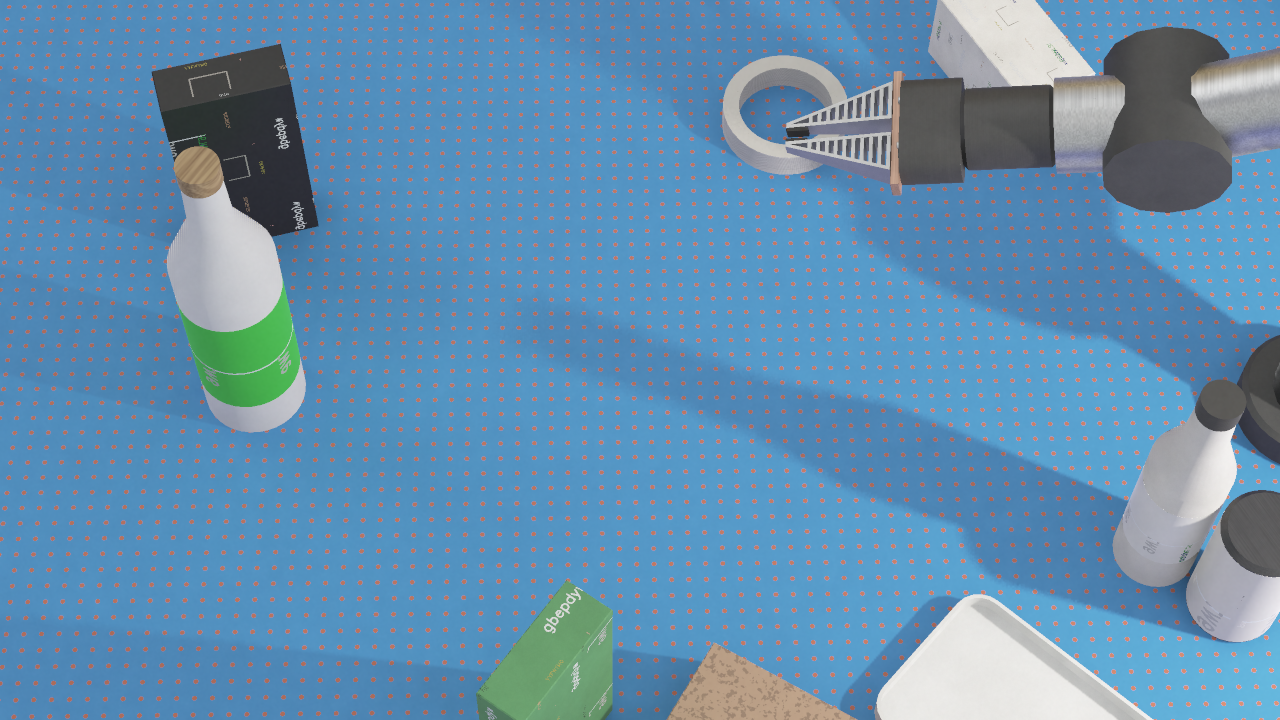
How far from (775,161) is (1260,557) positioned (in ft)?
1.69

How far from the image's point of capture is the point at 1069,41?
6.534 ft

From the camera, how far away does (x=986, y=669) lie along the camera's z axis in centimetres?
170.8

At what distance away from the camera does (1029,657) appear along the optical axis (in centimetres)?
171.3

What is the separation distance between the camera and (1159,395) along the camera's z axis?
5.985 feet

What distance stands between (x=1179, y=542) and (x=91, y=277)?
0.85 meters

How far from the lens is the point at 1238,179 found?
192.4cm

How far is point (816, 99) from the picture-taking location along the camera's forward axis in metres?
1.96

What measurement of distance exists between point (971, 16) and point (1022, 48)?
50 millimetres

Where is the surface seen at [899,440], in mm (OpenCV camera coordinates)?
(197, 61, 1802)

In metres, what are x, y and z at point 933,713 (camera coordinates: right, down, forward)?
(0.208, 0.251, 1.691)

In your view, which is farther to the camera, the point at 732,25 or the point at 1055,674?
the point at 732,25

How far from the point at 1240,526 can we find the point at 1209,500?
3.2 cm

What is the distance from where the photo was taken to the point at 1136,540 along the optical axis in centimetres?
170.5

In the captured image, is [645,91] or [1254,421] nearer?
[1254,421]

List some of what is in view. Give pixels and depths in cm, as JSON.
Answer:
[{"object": "box", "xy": [243, 132], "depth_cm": 176.0}]

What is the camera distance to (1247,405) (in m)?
1.78
